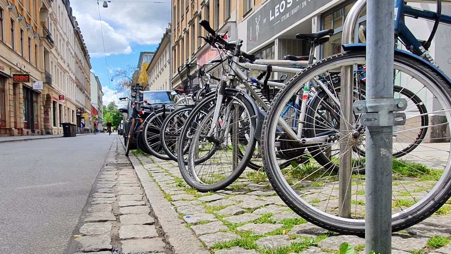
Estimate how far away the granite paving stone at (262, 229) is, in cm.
256.1
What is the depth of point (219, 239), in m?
2.387
